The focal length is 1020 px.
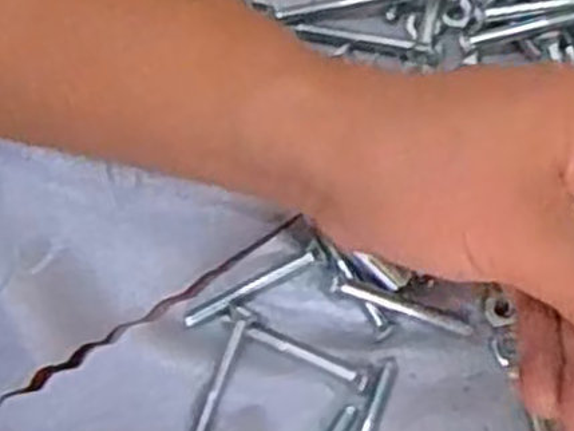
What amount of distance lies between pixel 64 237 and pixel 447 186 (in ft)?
0.498

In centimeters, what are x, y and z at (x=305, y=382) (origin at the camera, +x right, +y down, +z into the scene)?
(0.7, 5.9, 36.1)

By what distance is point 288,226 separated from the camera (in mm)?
372

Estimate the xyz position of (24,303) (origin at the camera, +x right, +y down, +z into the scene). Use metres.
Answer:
(-0.094, 0.031, 0.363)

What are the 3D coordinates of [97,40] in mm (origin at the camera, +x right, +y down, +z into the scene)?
(-57, -53, 306)

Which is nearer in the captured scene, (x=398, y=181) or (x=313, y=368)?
(x=398, y=181)

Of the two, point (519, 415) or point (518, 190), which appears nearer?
point (518, 190)

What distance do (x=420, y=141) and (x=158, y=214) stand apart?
12.2 cm

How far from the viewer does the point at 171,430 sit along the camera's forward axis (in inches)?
14.08

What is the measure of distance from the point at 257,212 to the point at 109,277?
59 millimetres

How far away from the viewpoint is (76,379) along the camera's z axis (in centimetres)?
35.9

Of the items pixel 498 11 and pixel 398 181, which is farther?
pixel 498 11

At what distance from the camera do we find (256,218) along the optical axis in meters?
0.373

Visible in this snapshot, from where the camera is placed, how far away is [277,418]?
0.359 meters

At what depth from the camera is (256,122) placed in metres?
0.296

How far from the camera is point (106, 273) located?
366mm

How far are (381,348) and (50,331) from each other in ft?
0.387

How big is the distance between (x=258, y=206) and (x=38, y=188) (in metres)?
0.081

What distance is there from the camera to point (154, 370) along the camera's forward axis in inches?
14.21

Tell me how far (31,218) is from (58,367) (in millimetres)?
55

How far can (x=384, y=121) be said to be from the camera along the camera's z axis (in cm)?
28.7
